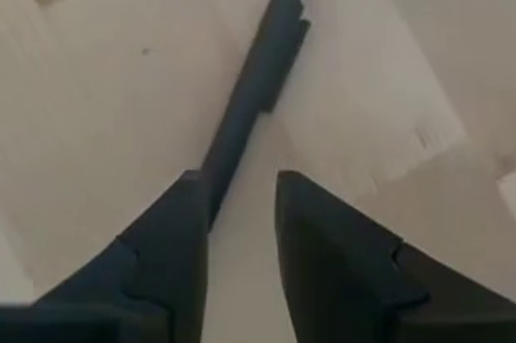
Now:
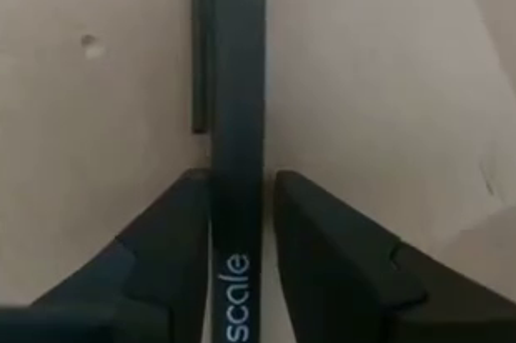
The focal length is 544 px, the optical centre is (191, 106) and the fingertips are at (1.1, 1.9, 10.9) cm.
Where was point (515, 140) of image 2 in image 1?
[439, 109]
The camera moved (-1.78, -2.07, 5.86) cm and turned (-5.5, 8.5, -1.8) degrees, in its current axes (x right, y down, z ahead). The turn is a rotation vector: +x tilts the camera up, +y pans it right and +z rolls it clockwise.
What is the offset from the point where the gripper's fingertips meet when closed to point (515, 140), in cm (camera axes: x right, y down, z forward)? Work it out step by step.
In image 1: (439, 109)
Lens distortion: small
Corrected for the turn = (439, 109) rotated by (5.5, -8.5, 1.8) degrees = (348, 64)
Disparity in x = 348 − 515 = -167 px
Pixels from centre = 348 − 191 = 157 px
Depth = (focal length × move right − pixels from centre × move ahead) ÷ disparity = (544 × (-1.78) − 157 × 5.86) ÷ (-167) = (-968.32 − 920.02) ÷ (-167) = -1888.34 ÷ (-167) = 11.3 cm
Right of the camera = (x − centre x) × depth ÷ focal length = (515 − 191) × 11.3 ÷ 544 = 6.7 cm
Down from the camera = (y − centre y) × depth ÷ focal length = (140 − 106) × 11.3 ÷ 544 = 0.7 cm
Offset = (right, down, depth) − fingertips = (6.7, 0.7, 11.3) − (1.1, 1.9, 10.9) = (5.6, -1.2, 0.4) cm
Is that point where the fingertips would close? no
